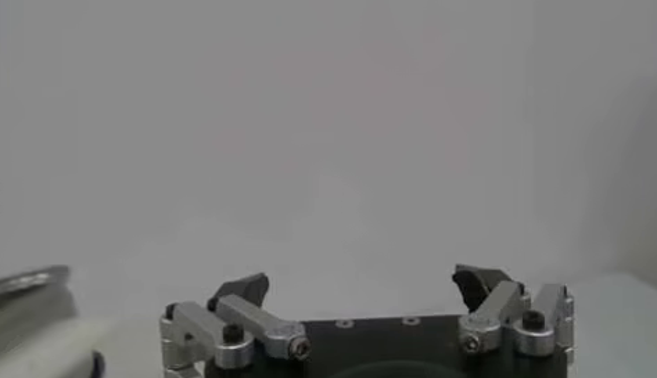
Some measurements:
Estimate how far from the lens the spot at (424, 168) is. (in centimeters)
The spot at (424, 168) appears at a camera distance of 56.9 cm.
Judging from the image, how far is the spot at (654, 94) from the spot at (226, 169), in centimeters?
From the spot at (654, 94) to the spot at (226, 169) it is 53.0 cm.
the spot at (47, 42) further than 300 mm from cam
Yes
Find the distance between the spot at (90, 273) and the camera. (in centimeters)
The spot at (90, 273) sits 63.2 cm from the camera.
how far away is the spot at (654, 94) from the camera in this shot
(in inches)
The spot at (654, 94) appears at a camera distance of 20.5 in.
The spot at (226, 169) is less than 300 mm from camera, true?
No
